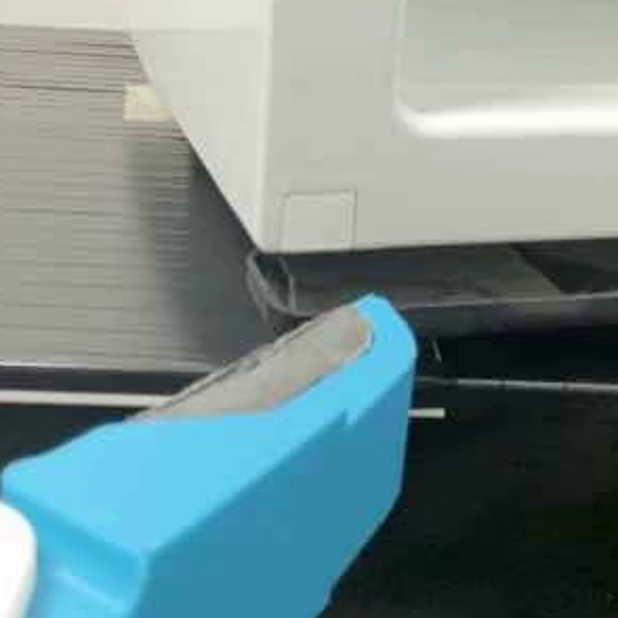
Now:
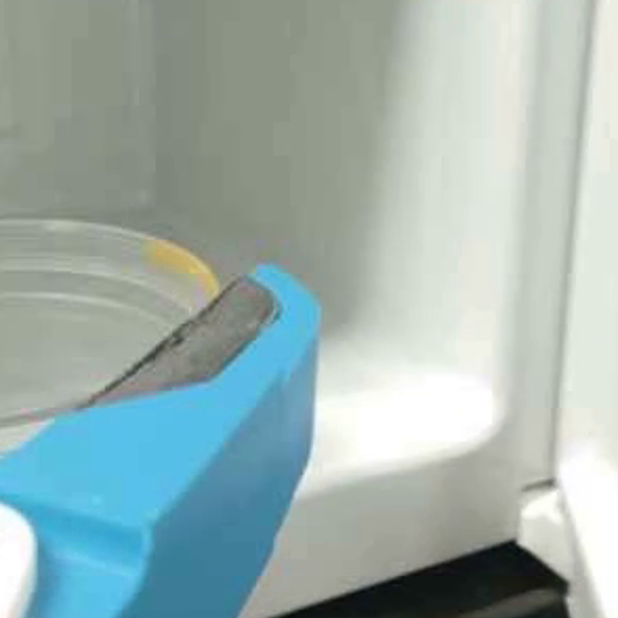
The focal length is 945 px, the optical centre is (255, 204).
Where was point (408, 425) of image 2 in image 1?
out of view
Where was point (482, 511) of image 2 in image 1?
out of view
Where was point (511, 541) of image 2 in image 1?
out of view
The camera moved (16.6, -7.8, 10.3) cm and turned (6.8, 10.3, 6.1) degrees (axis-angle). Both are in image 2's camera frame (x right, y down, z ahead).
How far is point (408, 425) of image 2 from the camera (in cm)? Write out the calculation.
Match in image 1: out of view, so can't triangulate
Depth by eye ≈ 25.5 cm
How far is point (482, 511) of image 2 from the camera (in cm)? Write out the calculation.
Match in image 1: out of view, so can't triangulate
Depth by eye ≈ 24.7 cm
